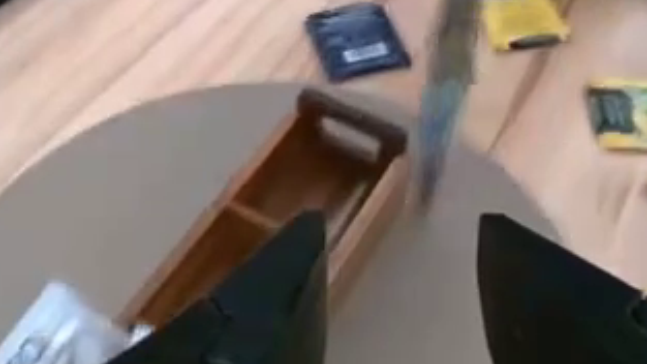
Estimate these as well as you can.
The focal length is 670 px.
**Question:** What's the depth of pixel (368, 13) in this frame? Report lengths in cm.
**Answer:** The depth is 52.4 cm.

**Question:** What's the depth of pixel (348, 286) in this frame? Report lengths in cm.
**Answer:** The depth is 37.7 cm.

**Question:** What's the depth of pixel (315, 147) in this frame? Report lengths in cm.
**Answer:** The depth is 41.5 cm.

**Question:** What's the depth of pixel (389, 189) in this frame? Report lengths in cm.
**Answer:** The depth is 37.2 cm.

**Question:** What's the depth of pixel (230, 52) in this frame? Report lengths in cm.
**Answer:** The depth is 50.1 cm.

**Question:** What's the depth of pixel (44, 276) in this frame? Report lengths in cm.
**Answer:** The depth is 38.9 cm.

